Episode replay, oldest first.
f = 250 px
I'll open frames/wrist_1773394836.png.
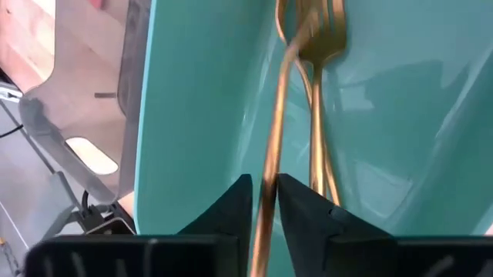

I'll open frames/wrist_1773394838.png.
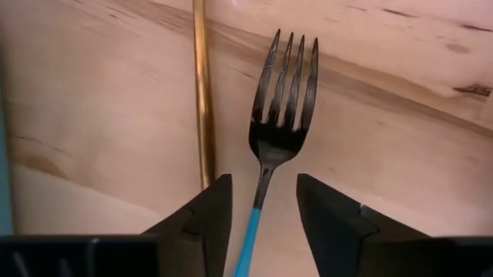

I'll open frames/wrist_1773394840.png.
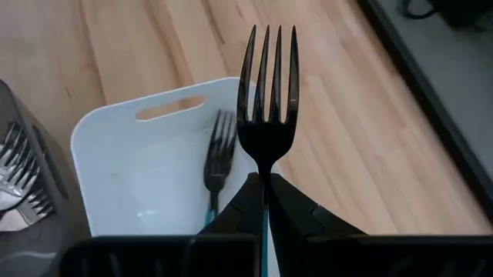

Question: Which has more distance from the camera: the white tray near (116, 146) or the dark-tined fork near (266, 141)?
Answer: The white tray.

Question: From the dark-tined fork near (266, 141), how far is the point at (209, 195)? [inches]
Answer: ~6.3 in.

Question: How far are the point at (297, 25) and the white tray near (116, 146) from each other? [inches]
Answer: ~11.3 in.

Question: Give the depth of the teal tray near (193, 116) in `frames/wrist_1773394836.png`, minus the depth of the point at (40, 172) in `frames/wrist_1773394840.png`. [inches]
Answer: -2.7 in.

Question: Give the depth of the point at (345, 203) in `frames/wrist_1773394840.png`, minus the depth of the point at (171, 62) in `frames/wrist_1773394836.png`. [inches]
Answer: 6.1 in.

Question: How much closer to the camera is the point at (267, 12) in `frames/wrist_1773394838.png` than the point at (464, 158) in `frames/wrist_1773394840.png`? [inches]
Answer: 8.7 in.

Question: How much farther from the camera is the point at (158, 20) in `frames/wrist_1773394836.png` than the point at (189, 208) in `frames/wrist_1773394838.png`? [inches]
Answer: 1.5 in.

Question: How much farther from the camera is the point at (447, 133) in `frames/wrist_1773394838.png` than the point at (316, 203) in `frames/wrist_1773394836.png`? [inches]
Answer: 1.4 in.

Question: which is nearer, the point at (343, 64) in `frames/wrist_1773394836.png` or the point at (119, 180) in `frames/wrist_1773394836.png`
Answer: The point at (343, 64) in `frames/wrist_1773394836.png`.

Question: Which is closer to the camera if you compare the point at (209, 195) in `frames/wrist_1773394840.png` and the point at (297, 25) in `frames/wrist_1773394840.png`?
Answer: The point at (209, 195) in `frames/wrist_1773394840.png`.

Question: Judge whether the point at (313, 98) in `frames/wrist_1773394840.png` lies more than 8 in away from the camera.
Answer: Yep.

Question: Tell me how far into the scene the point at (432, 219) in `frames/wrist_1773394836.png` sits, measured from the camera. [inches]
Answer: ~4.7 in.

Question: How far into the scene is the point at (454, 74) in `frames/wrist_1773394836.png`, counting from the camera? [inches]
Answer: ~4.7 in.

